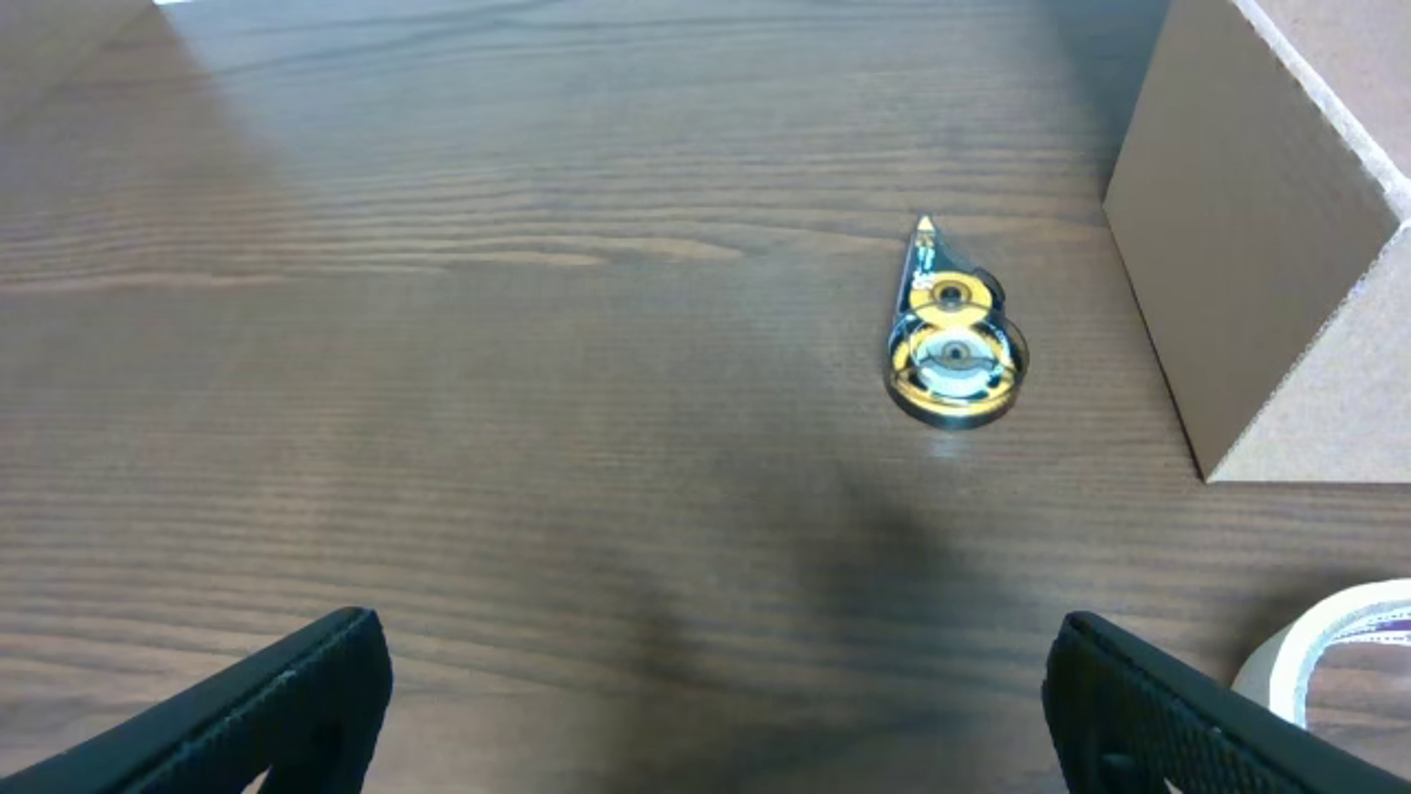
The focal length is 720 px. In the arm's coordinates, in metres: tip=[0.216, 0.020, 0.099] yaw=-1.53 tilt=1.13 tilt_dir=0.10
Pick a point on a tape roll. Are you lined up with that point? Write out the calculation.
Tape roll: pixel (1359, 616)
Where the gripper would land if lowered vertically: below the image
Gap right in the image ≈ 0.145 m
Gap up in the image ≈ 0.032 m
Image right, in the arm's axes = (cos(yaw), sin(yaw)) = (cos(-1.53), sin(-1.53)) = (0.041, -0.999)
Image up, in the arm's axes = (-sin(yaw), cos(yaw)) = (0.999, 0.041)
Move = gap right · image right + gap up · image up = 0.145 · (0.041, -0.999) + 0.032 · (0.999, 0.041) = (0.038, -0.144) m
Target = tip + move = (0.216, 0.020) + (0.038, -0.144) = (0.254, -0.124) m
Distance to move = √(0.038² + (-0.144)²) = 0.149 m
Lined up (within 0.02 m)? 0.149 ≥ 0.02, so no
